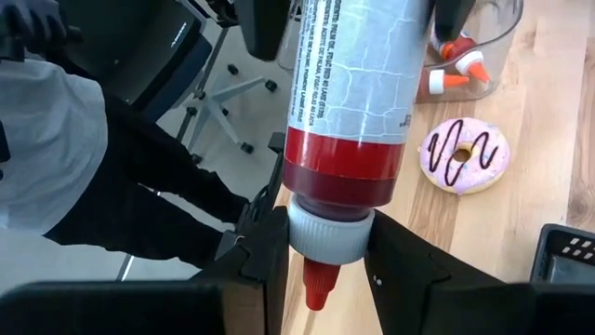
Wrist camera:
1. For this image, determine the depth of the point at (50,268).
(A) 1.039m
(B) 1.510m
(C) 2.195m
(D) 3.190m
C
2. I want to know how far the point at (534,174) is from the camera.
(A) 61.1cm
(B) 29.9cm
B
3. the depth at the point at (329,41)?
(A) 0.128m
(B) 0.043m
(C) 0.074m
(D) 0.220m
C
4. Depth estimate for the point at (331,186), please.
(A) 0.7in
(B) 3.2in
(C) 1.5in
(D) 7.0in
B
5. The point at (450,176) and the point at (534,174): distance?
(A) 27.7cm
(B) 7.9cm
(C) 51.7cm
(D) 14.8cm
B
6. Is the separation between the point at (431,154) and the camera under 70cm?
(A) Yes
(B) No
A
